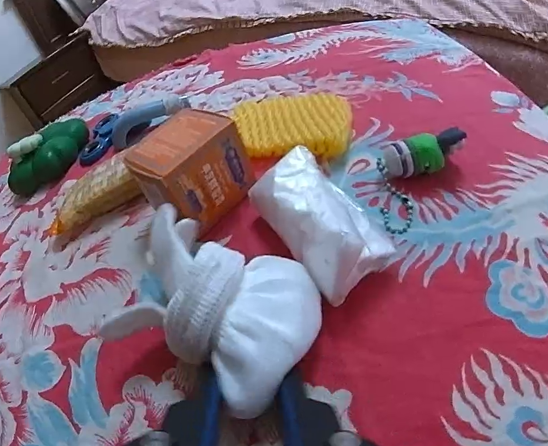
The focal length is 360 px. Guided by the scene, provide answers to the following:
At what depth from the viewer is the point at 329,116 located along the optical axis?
0.209 m

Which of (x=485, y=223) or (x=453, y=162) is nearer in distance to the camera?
(x=485, y=223)

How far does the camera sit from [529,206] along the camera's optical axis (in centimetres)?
15.1

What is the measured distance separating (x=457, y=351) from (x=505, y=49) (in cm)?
67.2

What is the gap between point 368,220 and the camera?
14.2cm

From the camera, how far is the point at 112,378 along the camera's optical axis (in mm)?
140

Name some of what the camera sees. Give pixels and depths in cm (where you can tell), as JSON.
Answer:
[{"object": "green keychain", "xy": [420, 156], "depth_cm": 16.6}, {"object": "yellow sponge", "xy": [293, 126], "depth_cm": 20.9}, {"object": "clear plastic bag", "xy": [320, 220]}, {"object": "orange carton", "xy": [193, 167], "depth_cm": 16.2}, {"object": "white balled sock", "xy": [246, 309], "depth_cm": 11.2}]

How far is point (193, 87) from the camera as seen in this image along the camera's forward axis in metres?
0.329

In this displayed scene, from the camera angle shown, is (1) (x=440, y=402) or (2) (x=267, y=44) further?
(2) (x=267, y=44)

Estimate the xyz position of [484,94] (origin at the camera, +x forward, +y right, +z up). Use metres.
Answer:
(0.226, 0.157, 0.102)

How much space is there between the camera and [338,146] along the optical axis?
0.643 feet

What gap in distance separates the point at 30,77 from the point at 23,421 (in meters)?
1.704

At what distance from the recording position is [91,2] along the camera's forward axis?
5.009ft

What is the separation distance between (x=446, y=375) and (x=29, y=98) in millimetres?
1806

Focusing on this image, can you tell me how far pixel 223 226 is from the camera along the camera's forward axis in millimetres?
186

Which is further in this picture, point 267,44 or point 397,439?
point 267,44

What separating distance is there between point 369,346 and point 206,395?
64 mm

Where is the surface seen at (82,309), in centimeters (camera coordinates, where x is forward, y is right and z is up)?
(17.2, -10.4, -4.4)
